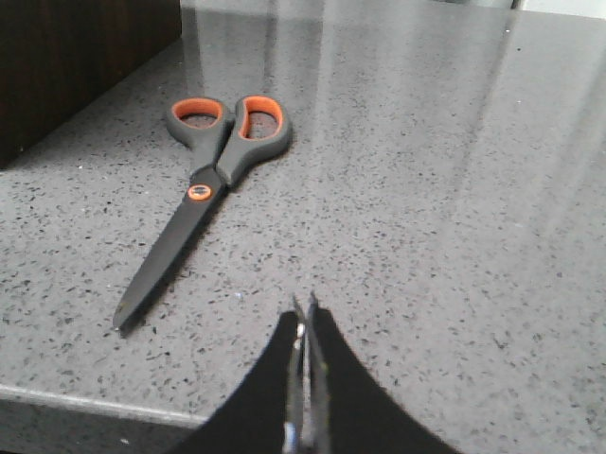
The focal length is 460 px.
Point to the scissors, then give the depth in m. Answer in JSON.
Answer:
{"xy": [213, 161], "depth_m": 0.246}

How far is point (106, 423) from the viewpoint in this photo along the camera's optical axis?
5.55 inches

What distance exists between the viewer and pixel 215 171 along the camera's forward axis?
238mm

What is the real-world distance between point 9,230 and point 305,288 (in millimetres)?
132

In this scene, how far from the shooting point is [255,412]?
7.2 centimetres

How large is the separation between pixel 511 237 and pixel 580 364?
0.231 feet

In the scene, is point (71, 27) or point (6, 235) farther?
point (71, 27)

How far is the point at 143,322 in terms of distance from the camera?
0.551 ft

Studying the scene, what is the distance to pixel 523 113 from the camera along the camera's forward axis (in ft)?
1.113

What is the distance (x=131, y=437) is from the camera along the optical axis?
0.142 metres

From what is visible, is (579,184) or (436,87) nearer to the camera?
(579,184)

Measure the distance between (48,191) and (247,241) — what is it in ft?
0.342

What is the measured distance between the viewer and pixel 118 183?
23.8 centimetres

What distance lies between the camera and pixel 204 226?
0.214m

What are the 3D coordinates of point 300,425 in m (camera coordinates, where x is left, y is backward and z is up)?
(0.001, -0.084, -0.037)

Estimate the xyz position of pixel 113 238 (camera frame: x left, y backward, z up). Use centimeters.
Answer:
(8.5, -20.4, -1.0)

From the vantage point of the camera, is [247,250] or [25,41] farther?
[25,41]

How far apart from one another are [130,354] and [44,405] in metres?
0.028
